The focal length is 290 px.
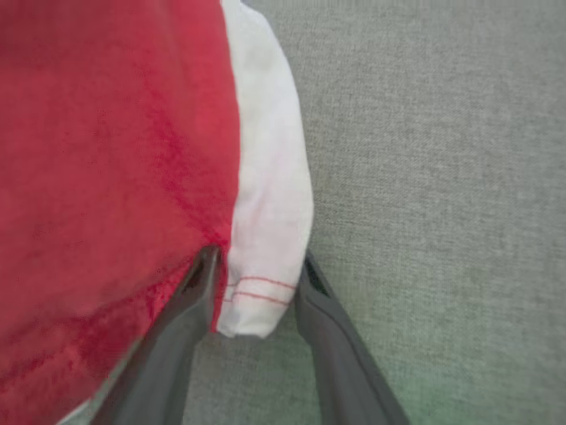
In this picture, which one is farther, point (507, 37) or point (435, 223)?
point (507, 37)

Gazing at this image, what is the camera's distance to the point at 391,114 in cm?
11.9

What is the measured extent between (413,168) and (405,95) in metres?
0.034

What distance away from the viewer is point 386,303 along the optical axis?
0.094m

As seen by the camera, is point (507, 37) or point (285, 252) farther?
point (507, 37)

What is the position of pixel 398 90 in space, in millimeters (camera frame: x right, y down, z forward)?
(47, -51, 123)

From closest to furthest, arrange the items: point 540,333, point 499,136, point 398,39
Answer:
point 540,333 → point 499,136 → point 398,39

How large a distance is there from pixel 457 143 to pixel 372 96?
37 millimetres

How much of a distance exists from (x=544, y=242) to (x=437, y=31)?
10.0cm

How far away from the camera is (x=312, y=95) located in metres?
0.125

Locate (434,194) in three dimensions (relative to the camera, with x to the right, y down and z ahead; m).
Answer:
(0.053, -0.006, 0.106)

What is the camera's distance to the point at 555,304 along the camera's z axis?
91mm

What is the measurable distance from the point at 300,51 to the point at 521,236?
115 millimetres

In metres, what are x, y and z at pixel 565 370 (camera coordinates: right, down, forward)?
(0.080, 0.045, 0.084)

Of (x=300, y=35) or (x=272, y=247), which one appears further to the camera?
(x=300, y=35)

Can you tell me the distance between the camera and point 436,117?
116mm

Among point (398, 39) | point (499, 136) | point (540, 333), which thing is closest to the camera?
point (540, 333)

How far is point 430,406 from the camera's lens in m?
0.084

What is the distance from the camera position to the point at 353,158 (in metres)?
0.112

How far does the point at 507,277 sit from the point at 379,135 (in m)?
0.063

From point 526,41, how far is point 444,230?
100mm

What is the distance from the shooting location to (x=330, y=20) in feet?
0.471

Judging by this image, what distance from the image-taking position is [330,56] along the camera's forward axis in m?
0.133
